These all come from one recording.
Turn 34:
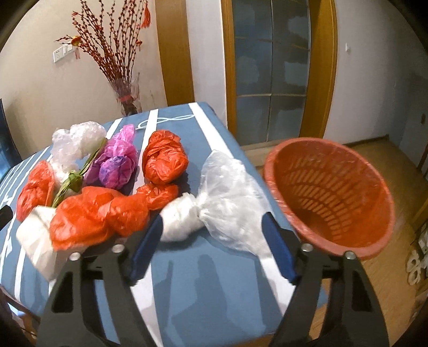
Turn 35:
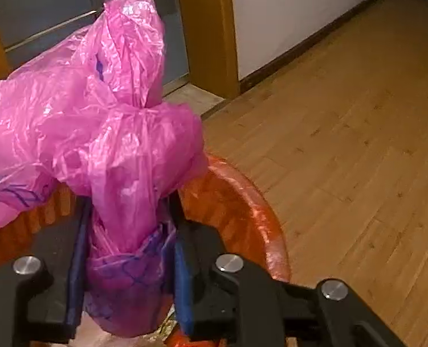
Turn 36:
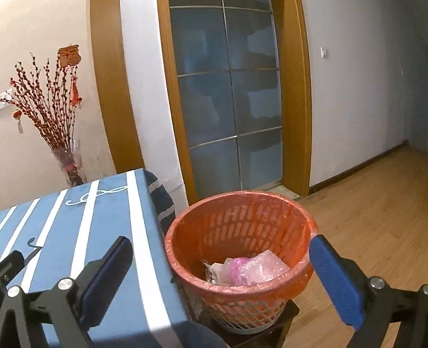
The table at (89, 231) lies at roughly 41cm from the camera.
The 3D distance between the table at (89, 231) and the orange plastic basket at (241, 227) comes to 36cm.
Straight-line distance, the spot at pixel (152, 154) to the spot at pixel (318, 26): 159cm.
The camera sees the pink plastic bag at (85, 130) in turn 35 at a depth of 10cm.
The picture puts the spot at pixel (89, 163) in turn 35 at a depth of 9cm.
